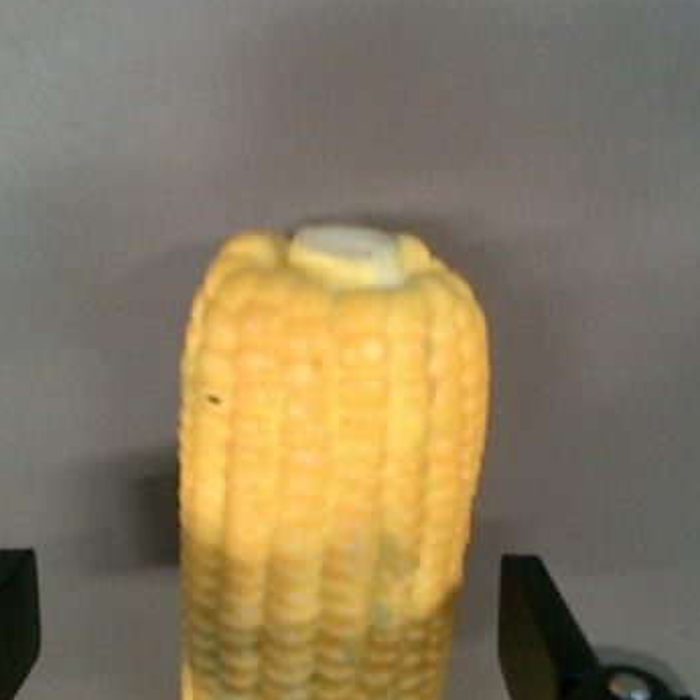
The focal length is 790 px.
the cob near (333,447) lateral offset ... Right: 1.1 cm
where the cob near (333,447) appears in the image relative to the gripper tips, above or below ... Above
